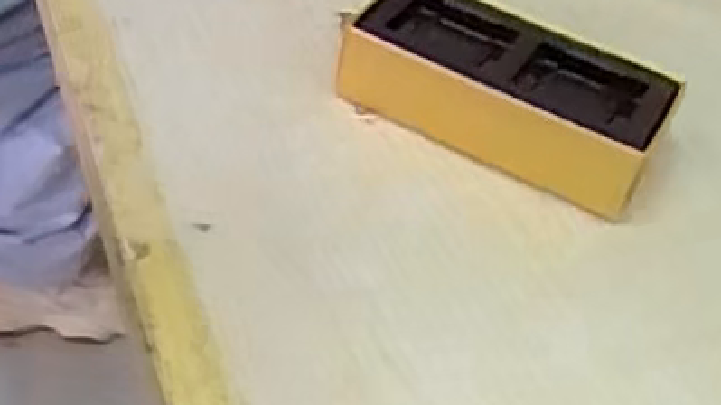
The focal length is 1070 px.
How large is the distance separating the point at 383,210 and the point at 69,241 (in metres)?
0.822

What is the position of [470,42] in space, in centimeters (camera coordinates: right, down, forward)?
(4.1, -6.0, 40.4)

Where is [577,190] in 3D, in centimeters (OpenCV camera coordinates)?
(7.5, -0.4, 37.9)

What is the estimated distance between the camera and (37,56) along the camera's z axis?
3.043ft

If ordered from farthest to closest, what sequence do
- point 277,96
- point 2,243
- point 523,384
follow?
point 2,243 > point 277,96 > point 523,384

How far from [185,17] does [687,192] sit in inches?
8.25

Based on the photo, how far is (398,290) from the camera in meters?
0.341

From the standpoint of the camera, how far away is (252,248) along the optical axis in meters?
0.342

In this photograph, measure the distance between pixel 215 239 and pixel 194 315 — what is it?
0.108ft

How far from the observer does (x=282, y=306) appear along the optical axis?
325mm

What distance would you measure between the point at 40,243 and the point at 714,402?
89.5 centimetres

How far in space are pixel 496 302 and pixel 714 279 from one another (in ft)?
0.280

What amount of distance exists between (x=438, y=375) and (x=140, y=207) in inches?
4.35

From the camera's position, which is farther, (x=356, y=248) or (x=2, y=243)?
(x=2, y=243)

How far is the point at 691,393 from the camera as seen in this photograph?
0.331 meters

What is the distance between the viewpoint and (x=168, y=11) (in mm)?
442

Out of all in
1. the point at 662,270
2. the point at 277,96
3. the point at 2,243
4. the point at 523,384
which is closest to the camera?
the point at 523,384

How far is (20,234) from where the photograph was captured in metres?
1.095

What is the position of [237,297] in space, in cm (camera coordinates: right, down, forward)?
(-3.8, 2.9, 32.7)

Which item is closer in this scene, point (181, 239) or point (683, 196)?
point (181, 239)

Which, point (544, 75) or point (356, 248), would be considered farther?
point (544, 75)

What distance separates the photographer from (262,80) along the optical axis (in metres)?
0.414

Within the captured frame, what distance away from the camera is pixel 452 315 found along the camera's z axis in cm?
33.5
